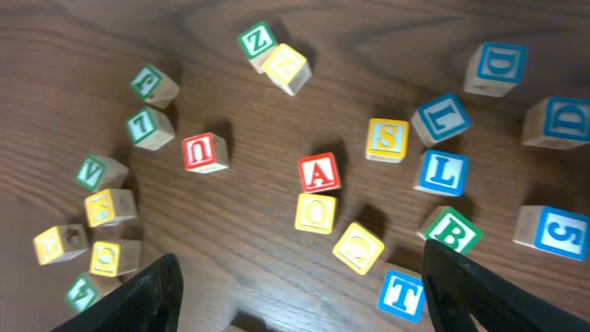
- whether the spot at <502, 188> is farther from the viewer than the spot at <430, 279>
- Yes
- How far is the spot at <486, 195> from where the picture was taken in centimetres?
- About 24.2 cm
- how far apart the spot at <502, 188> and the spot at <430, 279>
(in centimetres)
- About 20.0 cm
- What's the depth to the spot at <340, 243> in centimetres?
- About 23.5 cm
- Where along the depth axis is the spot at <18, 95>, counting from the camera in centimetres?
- About 37.9 cm
